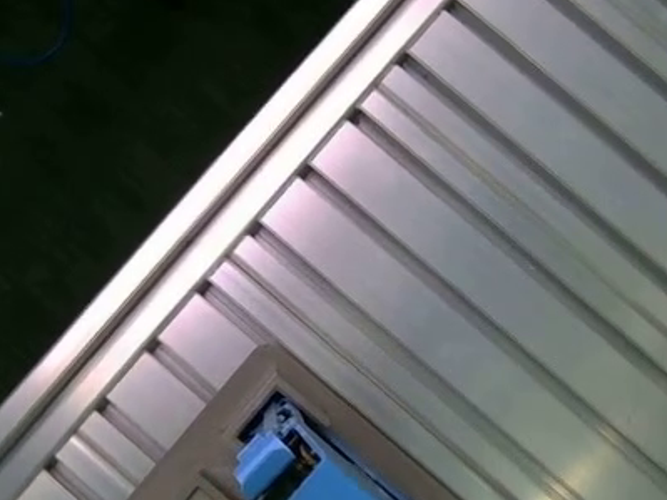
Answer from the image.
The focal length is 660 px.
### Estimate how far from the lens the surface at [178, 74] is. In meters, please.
about 1.179 m

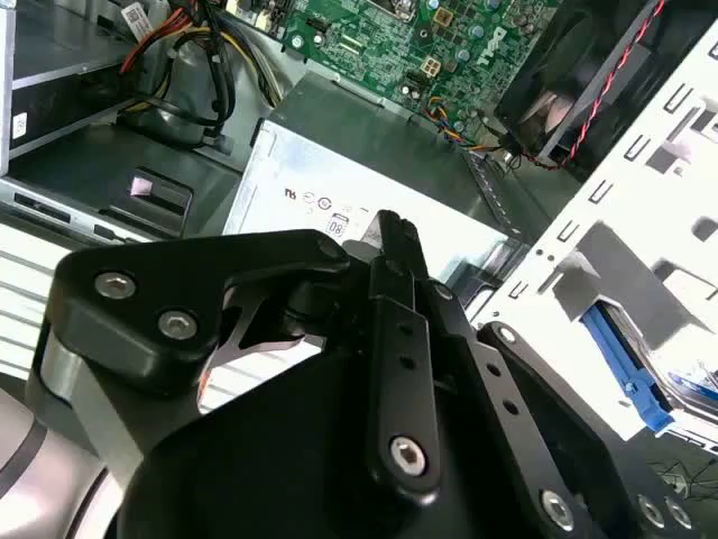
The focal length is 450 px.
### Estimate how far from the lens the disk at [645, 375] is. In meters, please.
about 0.312 m

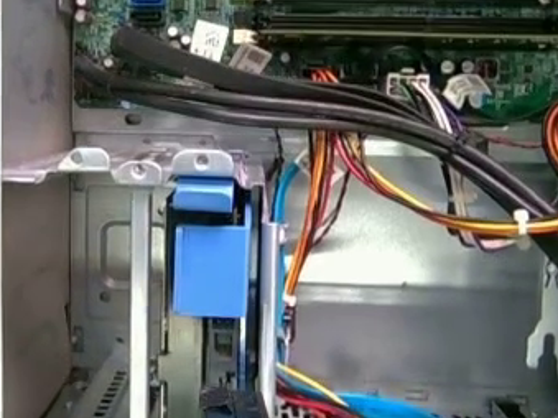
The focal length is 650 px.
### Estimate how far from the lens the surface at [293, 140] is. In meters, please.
about 0.279 m

